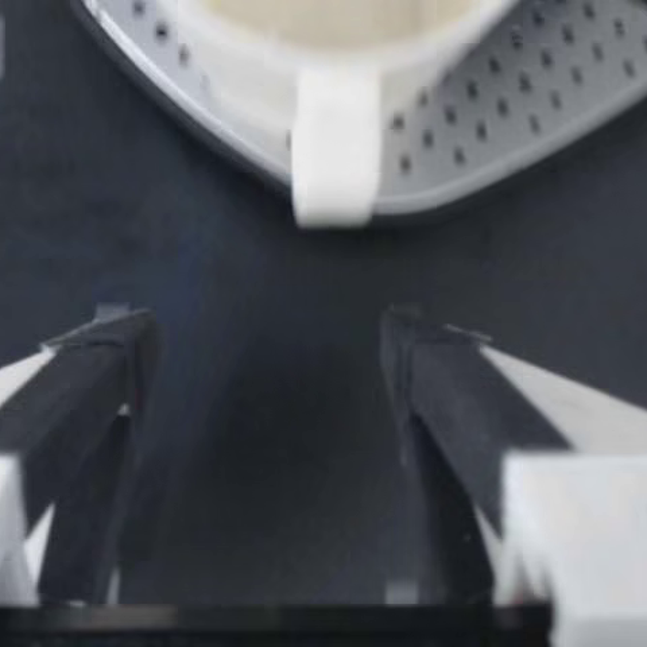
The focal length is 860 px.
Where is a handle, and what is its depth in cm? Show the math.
Pixel: (337, 138)
Edge pixels: (293, 146), (382, 146)
Span in pixels = 382 − 293 = 89 px
Physical span ≈ 1.7 cm
Depth = focal length × physical span / span in pixels = 860 × 1.7 / 89 = 16.4 cm
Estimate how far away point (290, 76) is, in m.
0.153
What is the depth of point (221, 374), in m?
0.260
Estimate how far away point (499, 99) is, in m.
0.225
